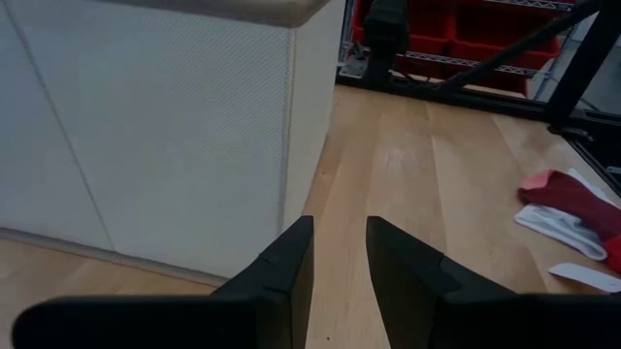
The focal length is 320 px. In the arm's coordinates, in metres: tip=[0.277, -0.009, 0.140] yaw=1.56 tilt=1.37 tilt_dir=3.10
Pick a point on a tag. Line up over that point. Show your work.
Tag: at (570, 270)
Spot straight below the gripper: below the picture
Gap right in the picture ~ 0.250 m
Gap up in the picture ~ 0.119 m
Picture right, in the arm's axes = (cos(yaw), sin(yaw)) = (cos(1.56), sin(1.56)) = (0.011, 1.000)
Picture up, in the arm's axes = (-sin(yaw), cos(yaw)) = (-1.000, 0.011)
Move = gap right * picture right + gap up * picture up = 0.250 * (0.011, 1.000) + 0.119 * (-1.000, 0.011) = (-0.116, 0.251) m
Target = tip + move = (0.277, -0.009) + (-0.116, 0.251) = (0.161, 0.242) m
Distance to move = sqrt((-0.116)**2 + 0.251**2) = 0.277 m
Lined up already (within 0.02 m)? 0.277 >= 0.02, so no
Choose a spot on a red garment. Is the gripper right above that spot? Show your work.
Red garment: at (553, 189)
Spot straight below the gripper: below the picture
Gap right in the picture ~ 0.291 m
Gap up in the picture ~ 0.223 m
Picture right, in the arm's axes = (cos(yaw), sin(yaw)) = (cos(1.56), sin(1.56)) = (0.011, 1.000)
Picture up, in the arm's axes = (-sin(yaw), cos(yaw)) = (-1.000, 0.011)
Move = gap right * picture right + gap up * picture up = 0.291 * (0.011, 1.000) + 0.223 * (-1.000, 0.011) = (-0.220, 0.293) m
Target = tip + move = (0.277, -0.009) + (-0.220, 0.293) = (0.057, 0.284) m
Distance to move = sqrt((-0.220)**2 + 0.293**2) = 0.366 m
Lined up (within 0.02 m)? 0.366 >= 0.02, so no
